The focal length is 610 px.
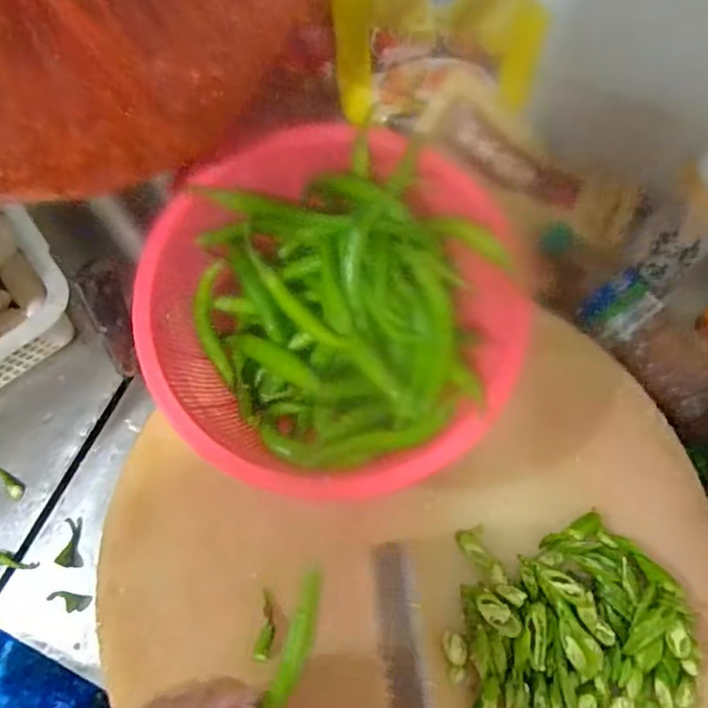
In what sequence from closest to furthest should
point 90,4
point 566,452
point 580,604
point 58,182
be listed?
1. point 90,4
2. point 58,182
3. point 580,604
4. point 566,452

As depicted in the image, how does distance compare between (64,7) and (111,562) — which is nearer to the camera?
(64,7)

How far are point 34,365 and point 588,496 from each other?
0.503 meters

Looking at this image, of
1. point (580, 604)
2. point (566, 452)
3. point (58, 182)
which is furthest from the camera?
point (566, 452)

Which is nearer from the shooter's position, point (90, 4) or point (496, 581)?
point (90, 4)

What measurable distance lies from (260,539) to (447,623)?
0.156m

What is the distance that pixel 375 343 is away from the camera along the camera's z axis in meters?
0.448

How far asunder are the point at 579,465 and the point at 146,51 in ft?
1.372

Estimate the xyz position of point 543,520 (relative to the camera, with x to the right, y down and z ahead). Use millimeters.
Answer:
(150, 132, 486)

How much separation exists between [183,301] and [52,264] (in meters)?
0.124

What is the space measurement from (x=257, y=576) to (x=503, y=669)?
193mm

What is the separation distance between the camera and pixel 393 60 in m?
0.543

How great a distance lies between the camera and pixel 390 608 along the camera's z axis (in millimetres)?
468

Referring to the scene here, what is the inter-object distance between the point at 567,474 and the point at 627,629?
0.383 feet

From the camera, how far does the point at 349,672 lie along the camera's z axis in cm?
45.2

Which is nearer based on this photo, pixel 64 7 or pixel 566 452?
pixel 64 7

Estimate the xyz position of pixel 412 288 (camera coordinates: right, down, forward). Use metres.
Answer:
(0.043, -0.048, 0.452)

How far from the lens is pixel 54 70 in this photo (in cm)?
29.2

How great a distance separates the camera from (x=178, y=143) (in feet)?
1.128

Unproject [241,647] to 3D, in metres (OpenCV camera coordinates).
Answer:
(-0.083, 0.217, 0.453)

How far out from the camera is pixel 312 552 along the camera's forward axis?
0.478m

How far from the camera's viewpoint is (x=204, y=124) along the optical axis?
1.132ft

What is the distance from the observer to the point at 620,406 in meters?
0.501
